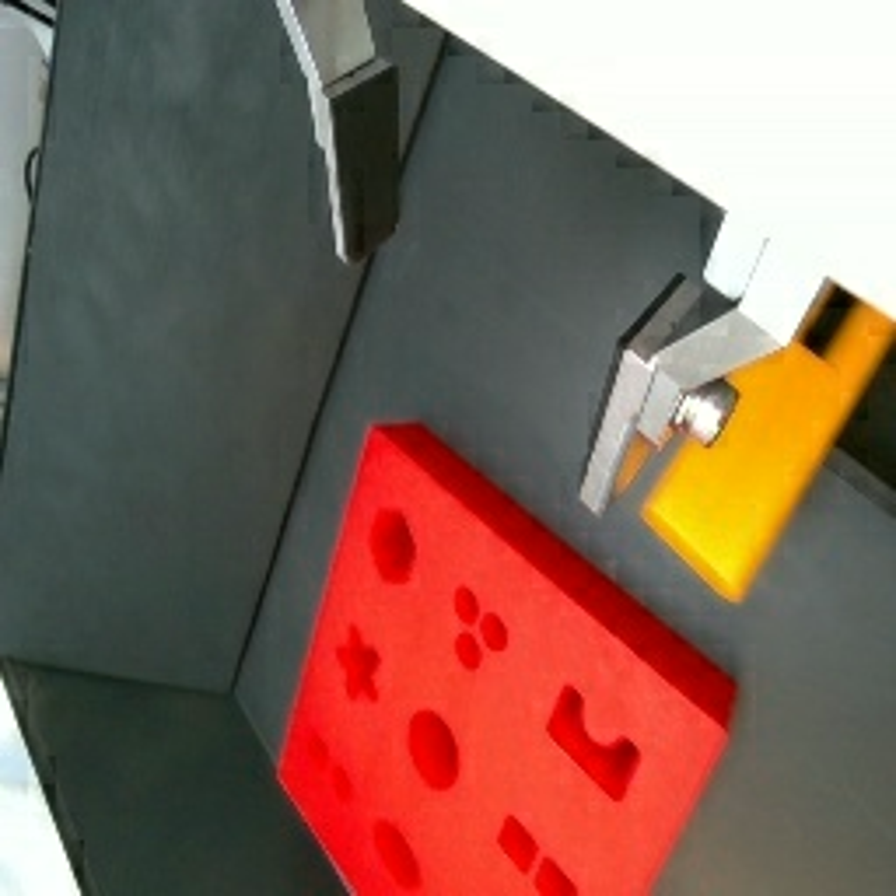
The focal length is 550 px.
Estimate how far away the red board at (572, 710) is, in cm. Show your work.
Physical size ≈ 25.4 cm
Edge pixels: (315, 639), (720, 751)
Size in pixels = √((720 − 315)² + (751 − 639)²) = 420 px
Depth = focal length × physical size / size in pixels = 550 × 25.4 / 420 = 33.3 cm
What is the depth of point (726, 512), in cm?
19.6
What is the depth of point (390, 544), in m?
0.365
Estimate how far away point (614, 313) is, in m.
0.308
